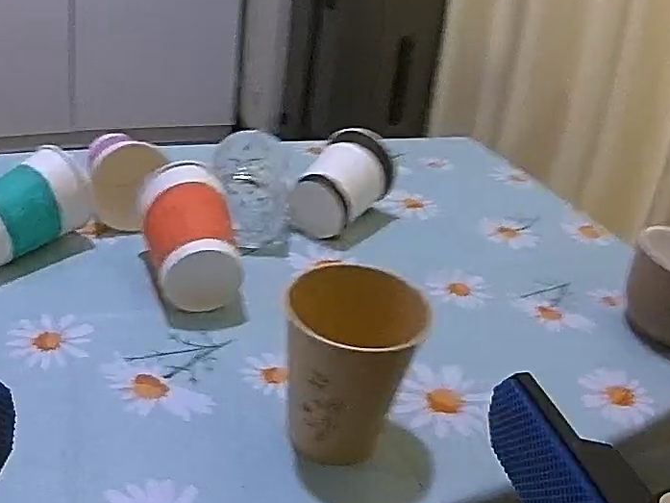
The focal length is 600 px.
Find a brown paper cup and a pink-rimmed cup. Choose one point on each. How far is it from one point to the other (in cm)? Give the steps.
Brown paper cup: pixel (353, 360), depth ≈ 24.4 cm
Pink-rimmed cup: pixel (122, 176), depth ≈ 47.0 cm
Gap across the image ≈ 17.5 cm
Depth gap = 47.0 − 24.4 = 22.6 cm
Straight-line distance = √(gap across the image² + depth gap²) = √(17.5² + 22.6²) = 28.6 cm
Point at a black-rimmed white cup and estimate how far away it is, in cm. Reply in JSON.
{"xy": [339, 180], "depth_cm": 48.7}
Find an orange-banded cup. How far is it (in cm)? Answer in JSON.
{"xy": [190, 234], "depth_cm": 38.3}
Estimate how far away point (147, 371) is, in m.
0.342
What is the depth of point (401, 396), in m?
0.337
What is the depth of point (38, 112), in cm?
167.0
